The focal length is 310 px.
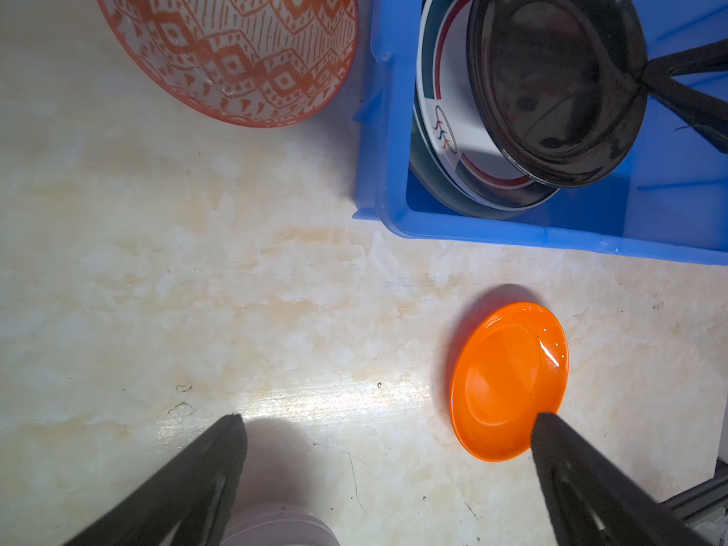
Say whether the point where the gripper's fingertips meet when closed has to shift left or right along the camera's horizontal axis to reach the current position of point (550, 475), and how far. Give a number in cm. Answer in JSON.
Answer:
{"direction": "right", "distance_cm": 4.7}

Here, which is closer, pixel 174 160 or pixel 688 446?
pixel 174 160

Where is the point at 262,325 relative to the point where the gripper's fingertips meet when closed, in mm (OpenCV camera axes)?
(-78, -13, 132)

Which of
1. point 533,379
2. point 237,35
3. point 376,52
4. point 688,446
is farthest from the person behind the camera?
point 688,446

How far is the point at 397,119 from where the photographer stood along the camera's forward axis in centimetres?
14.0

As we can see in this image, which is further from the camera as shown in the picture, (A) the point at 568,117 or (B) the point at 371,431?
(B) the point at 371,431

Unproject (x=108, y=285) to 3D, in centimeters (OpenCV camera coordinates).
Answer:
(-15.3, 0.7, 19.5)

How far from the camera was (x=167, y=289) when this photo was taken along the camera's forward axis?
20.5 centimetres

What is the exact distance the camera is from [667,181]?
307mm

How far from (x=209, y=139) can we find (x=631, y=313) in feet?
1.642

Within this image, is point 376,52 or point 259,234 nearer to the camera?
point 376,52

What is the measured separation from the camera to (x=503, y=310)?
0.923ft

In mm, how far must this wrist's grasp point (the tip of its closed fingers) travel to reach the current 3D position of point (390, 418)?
193

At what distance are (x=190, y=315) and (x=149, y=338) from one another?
1.02 inches

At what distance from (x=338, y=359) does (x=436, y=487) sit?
0.169 m

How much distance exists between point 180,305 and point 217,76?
0.443ft

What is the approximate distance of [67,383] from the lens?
195 millimetres

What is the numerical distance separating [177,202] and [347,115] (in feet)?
0.423

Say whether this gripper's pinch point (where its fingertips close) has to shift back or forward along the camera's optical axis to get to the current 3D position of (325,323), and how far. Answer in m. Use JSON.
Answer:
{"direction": "forward", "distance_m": 0.147}

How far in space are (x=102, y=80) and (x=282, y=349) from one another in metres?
0.187

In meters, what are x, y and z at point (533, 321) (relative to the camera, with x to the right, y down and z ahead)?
(0.176, 0.047, 0.306)

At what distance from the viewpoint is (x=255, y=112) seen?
185 mm

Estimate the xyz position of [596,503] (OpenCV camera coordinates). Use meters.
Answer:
(0.052, 0.048, 0.066)

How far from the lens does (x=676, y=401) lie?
44.0cm

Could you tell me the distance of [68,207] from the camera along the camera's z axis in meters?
0.184

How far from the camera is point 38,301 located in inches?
7.30

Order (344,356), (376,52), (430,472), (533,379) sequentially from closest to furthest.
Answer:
(376,52)
(344,356)
(430,472)
(533,379)
